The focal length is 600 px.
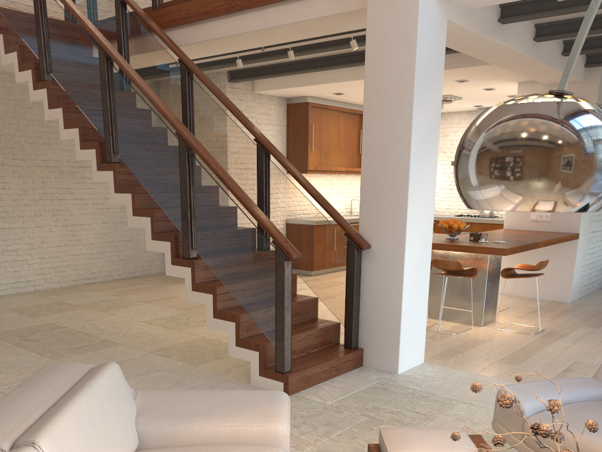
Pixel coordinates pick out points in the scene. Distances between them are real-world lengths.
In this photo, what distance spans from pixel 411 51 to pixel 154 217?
94.3 inches

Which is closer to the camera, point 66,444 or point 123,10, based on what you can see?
point 66,444

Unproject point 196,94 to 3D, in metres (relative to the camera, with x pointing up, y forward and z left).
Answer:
(1.23, 6.08, 1.00)

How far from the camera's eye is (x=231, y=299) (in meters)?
4.83

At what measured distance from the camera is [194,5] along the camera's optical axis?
6.34m

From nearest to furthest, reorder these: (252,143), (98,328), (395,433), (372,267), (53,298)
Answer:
(395,433) → (372,267) → (252,143) → (98,328) → (53,298)

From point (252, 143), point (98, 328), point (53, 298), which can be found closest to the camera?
point (252, 143)

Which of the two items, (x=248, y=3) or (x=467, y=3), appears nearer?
(x=467, y=3)

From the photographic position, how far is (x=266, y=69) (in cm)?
869

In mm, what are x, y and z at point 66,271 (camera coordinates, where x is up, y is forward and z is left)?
(-660, 8814, 3461)

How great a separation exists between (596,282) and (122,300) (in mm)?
6841

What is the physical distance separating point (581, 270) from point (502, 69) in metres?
2.89

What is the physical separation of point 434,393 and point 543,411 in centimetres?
149

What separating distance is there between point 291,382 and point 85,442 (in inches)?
94.3

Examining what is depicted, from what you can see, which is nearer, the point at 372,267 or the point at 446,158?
the point at 372,267

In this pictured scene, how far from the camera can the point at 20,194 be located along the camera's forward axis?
8.29m

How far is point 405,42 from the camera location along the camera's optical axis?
15.5 feet

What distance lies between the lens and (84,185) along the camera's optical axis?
9045mm

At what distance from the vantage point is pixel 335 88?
29.8 feet

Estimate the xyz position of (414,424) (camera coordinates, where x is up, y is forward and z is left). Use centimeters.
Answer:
(-129, 378, -75)

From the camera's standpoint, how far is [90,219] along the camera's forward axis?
29.9ft

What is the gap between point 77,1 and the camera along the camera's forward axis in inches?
284

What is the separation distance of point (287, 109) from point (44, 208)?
405 cm
